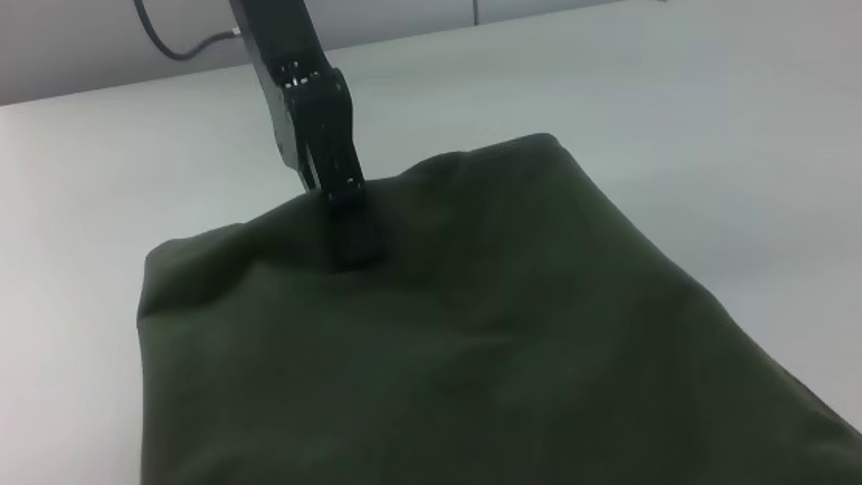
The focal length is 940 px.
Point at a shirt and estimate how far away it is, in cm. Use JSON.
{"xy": [468, 385], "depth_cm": 36.3}
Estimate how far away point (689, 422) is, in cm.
33.9
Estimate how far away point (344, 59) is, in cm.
74.6
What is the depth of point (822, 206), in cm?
47.5
